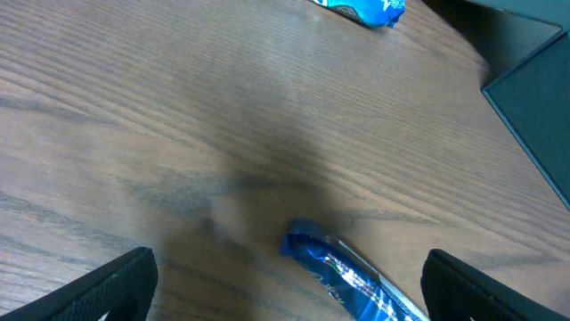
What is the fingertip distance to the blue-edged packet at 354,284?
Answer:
Around 9.6 cm
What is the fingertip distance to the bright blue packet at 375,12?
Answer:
Around 26.2 cm
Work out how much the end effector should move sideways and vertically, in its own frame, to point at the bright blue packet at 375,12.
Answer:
8.4 cm right, then 7.8 cm up
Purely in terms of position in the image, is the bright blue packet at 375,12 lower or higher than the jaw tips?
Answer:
Higher
